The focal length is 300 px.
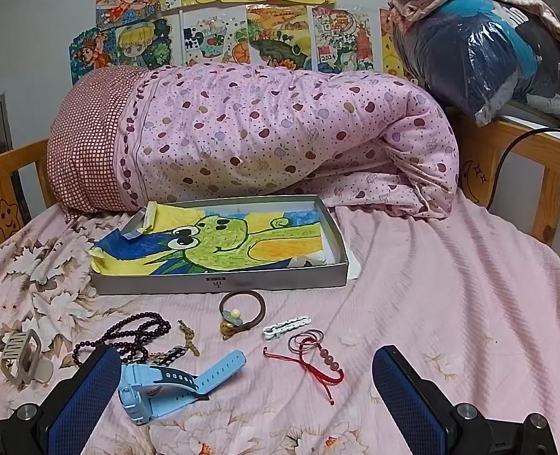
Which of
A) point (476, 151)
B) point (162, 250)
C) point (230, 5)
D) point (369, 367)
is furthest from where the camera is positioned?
point (230, 5)

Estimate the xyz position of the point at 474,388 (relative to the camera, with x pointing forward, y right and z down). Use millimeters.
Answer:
(195, 178, 133)

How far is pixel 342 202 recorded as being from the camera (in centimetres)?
58.0

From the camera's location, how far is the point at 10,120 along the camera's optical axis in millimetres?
1007

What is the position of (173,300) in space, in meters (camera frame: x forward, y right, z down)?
(0.344, -0.130, 0.089)

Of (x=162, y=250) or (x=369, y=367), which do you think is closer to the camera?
(x=369, y=367)

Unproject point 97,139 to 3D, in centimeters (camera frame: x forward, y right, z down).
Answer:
(54.0, -38.1, -20.2)

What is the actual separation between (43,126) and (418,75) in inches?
61.14

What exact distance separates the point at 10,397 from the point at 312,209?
0.559m

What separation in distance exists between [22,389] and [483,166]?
0.843 meters

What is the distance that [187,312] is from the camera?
32.5cm

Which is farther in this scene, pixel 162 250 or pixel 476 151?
pixel 476 151

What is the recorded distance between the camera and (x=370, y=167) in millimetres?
590

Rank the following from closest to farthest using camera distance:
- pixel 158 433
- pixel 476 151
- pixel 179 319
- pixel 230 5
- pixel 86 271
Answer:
1. pixel 158 433
2. pixel 179 319
3. pixel 86 271
4. pixel 476 151
5. pixel 230 5

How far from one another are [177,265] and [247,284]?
131 mm

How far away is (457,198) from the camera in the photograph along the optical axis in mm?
543

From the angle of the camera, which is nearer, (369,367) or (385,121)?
(369,367)

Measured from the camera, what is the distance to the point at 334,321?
30.7 centimetres

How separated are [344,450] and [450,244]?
0.354 metres

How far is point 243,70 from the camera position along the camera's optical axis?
634 mm

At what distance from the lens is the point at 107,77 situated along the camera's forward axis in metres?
0.629

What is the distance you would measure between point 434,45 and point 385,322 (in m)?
0.573

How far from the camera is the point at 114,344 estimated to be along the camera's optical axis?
26.5 cm
